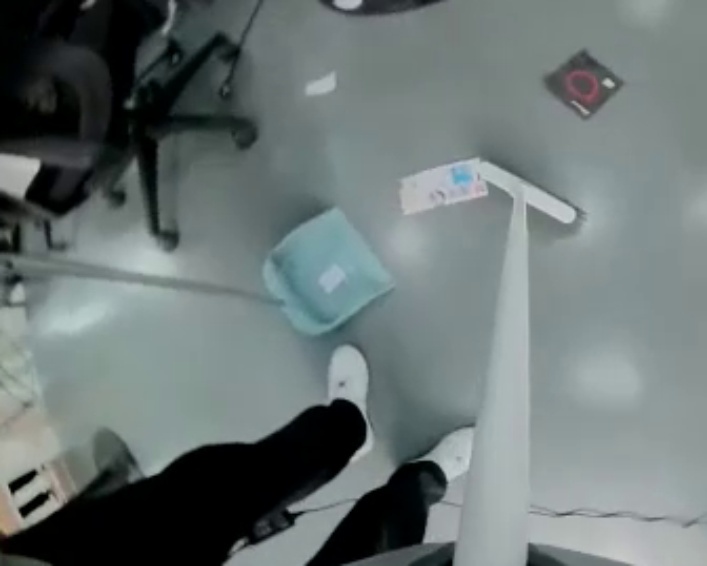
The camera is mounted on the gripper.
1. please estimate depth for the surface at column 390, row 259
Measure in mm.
810 millimeters
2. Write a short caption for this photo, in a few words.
Cleaning up litter from a grey floor
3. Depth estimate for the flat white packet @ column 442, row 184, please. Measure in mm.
770 millimeters
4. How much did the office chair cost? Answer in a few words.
Can't tell from the photo
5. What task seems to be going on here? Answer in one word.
Sweeping
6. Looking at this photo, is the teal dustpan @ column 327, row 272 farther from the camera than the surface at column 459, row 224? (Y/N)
Y
